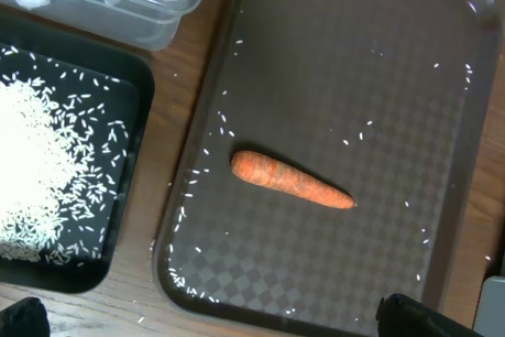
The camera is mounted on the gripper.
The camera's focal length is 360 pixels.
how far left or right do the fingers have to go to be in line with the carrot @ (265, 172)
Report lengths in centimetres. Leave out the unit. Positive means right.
4.8
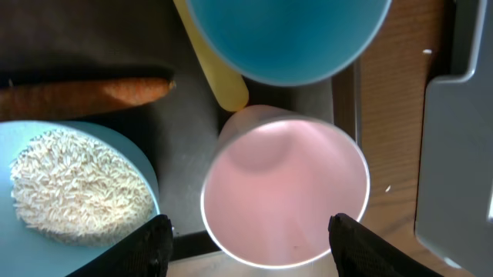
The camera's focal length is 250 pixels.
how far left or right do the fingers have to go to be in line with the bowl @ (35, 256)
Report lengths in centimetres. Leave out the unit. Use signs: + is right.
-14.2
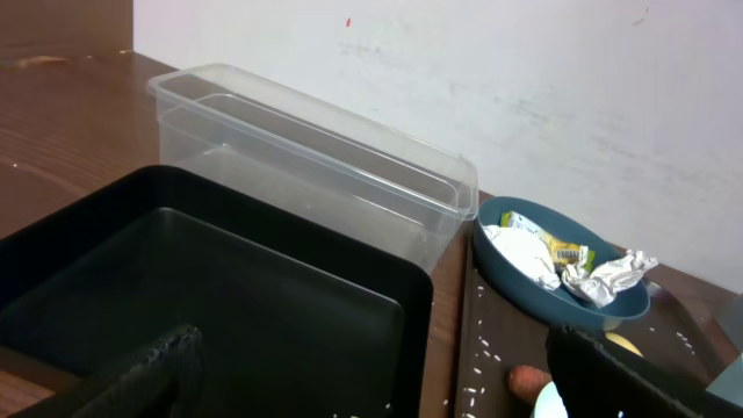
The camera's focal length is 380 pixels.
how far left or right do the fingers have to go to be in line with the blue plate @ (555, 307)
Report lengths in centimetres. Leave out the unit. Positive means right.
17.7
